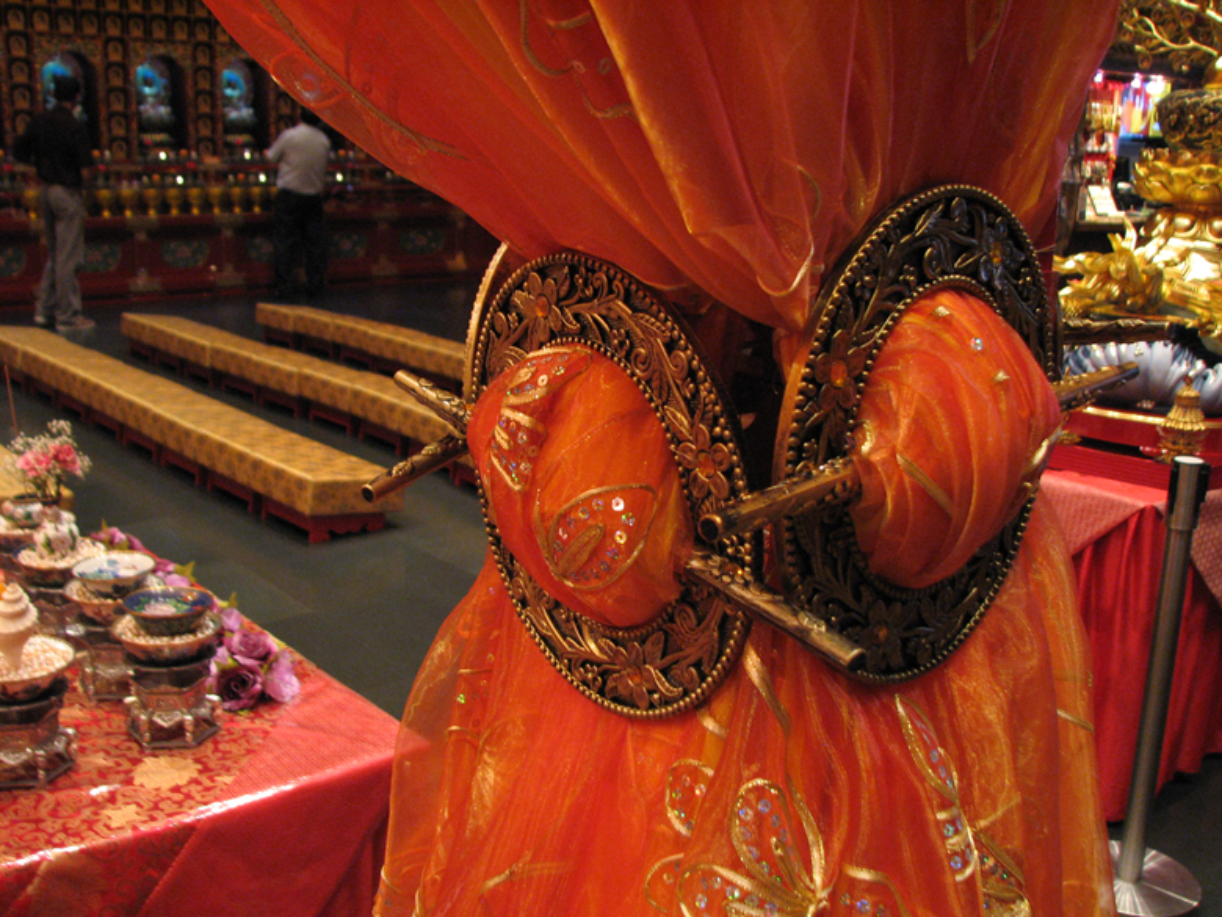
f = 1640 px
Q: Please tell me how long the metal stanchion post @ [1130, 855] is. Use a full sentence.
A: The object referred to as the metal stanchion post @ [1130, 855] is roughly 0.99 m long.
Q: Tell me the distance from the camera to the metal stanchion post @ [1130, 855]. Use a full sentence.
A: In camera coordinates, the metal stanchion post @ [1130, 855] has a depth of 3.62 m.
